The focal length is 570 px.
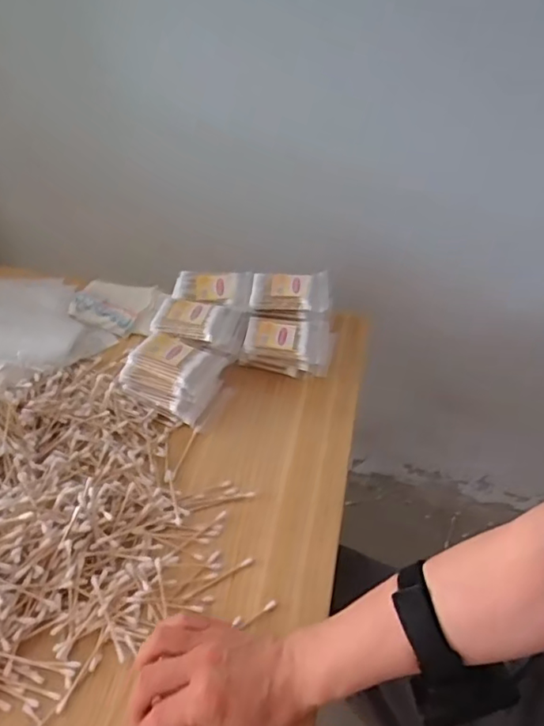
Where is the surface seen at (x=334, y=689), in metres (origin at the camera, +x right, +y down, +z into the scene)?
(0.041, 0.215, 0.378)

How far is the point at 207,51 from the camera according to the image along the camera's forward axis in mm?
452

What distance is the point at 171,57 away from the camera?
1.619ft

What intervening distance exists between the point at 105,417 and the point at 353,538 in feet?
2.069

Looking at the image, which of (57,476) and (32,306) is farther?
(32,306)

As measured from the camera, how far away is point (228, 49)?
1.416 ft

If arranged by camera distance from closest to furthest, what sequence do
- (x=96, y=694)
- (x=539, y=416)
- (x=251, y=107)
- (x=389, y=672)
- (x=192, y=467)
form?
(x=389, y=672)
(x=96, y=694)
(x=251, y=107)
(x=192, y=467)
(x=539, y=416)

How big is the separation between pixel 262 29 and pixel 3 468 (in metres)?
0.422

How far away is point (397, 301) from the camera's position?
678 mm

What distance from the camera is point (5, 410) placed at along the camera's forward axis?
54.4cm

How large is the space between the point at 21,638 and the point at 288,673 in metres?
0.207

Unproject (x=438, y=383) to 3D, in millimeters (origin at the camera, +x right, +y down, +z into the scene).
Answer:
(234, 28, 808)

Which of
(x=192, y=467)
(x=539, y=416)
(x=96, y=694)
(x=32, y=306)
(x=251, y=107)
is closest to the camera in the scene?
(x=96, y=694)

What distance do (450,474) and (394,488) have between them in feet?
0.323

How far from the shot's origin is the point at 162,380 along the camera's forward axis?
0.561 m

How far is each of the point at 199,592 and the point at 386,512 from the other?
0.605 metres

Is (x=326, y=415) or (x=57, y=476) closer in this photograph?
(x=57, y=476)

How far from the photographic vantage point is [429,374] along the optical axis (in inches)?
31.37

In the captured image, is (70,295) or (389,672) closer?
(389,672)

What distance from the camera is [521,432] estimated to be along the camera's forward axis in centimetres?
84.5

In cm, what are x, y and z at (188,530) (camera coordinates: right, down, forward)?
(-7.3, 14.6, 50.1)

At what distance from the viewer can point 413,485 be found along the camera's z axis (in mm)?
962

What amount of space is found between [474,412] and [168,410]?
1.565 ft
